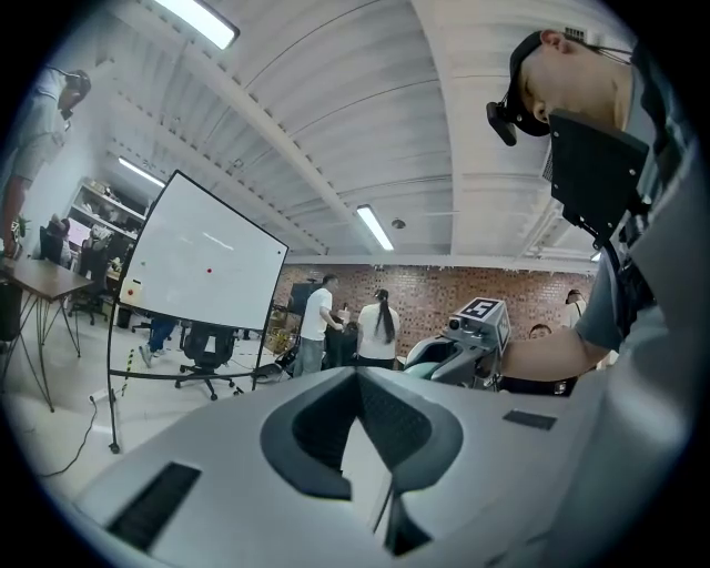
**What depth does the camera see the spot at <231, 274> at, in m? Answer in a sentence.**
I'd estimate 1.20 m.

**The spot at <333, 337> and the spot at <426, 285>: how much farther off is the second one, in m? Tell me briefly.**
About 1.18 m.

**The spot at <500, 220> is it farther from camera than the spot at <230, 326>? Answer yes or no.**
yes

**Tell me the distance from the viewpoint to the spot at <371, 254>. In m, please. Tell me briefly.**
Depth: 4.28 m.

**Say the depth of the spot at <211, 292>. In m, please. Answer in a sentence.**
That's 1.05 m.

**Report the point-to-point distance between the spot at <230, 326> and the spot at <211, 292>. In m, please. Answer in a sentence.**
That's roughly 0.34 m.

